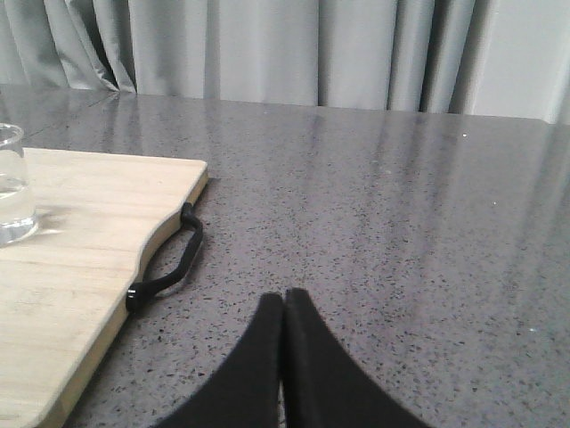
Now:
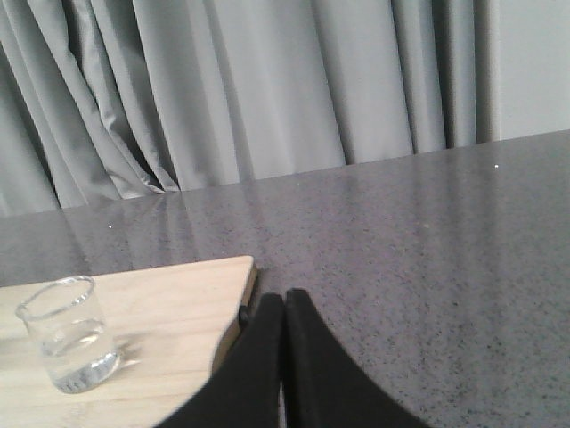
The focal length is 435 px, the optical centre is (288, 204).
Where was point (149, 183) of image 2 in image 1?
[103, 76]
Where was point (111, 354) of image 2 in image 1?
[29, 219]
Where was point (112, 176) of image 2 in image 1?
[63, 59]
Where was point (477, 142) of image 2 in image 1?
[450, 112]
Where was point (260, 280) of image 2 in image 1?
[210, 187]
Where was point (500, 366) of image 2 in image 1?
[441, 300]
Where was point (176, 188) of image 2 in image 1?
[133, 89]
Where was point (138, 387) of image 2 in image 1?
[55, 254]
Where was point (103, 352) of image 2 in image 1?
[20, 215]
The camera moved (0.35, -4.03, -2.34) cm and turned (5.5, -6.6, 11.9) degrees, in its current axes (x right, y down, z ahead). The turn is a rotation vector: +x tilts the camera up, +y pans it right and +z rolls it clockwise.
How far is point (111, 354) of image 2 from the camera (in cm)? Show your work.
Match in image 1: (29, 219)
Lens distortion: small
Without the rotation = (29, 219) rotated by (-5.5, 6.6, -11.9) degrees = (102, 305)
Parallax in y = 305 − 354 = -49 px
Pixels from centre = 305 − 204 = 101 px
Depth = (focal length × move down − pixels from centre × move ahead) ÷ parallax = (435 × (-4.03) − 101 × (-2.34)) ÷ (-49) = (-1753.05 − (-236.34)) ÷ (-49) = -1516.71 ÷ (-49) = 31.0 cm
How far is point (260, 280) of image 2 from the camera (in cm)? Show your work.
Match in image 1: (210, 187)
Lens distortion: small
Without the rotation = (210, 187) rotated by (-5.5, 6.6, -11.9) degrees = (263, 240)
Parallax in y = 240 − 280 = -40 px
Pixels from centre = 240 − 204 = 36 px
Depth = (focal length × move down − pixels from centre × move ahead) ÷ parallax = (435 × (-4.03) − 36 × (-2.34)) ÷ (-40) = (-1753.05 − (-84.24)) ÷ (-40) = -1668.81 ÷ (-40) = 41.7 cm
